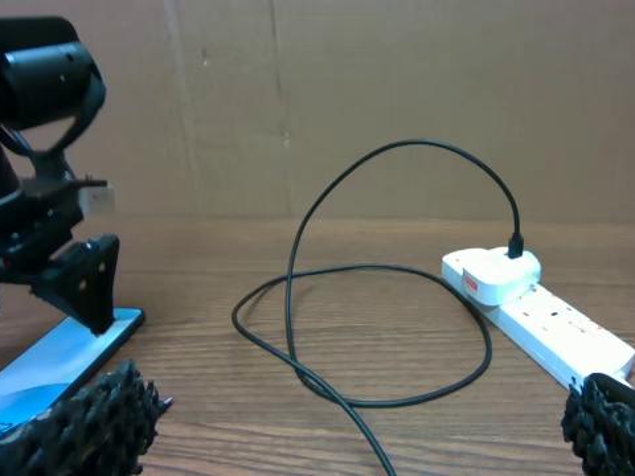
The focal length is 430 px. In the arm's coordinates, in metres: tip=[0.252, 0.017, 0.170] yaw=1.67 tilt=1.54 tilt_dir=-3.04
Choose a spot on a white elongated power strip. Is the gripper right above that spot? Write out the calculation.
White elongated power strip: at (554, 331)
Where the gripper would land: below the image
Error right in the image ≈ 0.147 m
Error up in the image ≈ 0.212 m
Image right, in the arm's axes = (cos(yaw), sin(yaw)) = (cos(1.67), sin(1.67)) = (-0.099, 0.995)
Image up, in the arm's axes = (-sin(yaw), cos(yaw)) = (-0.995, -0.099)
Move = error right × image right + error up × image up = 0.147 × (-0.099, 0.995) + 0.212 × (-0.995, -0.099) = (-0.225, 0.125) m
Target = tip + move = (0.252, 0.017) + (-0.225, 0.125) = (0.027, 0.142) m
Distance to move = √((-0.225)² + 0.125²) = 0.257 m
Lined up (within 0.02 m)? 0.257 ≥ 0.02, so no
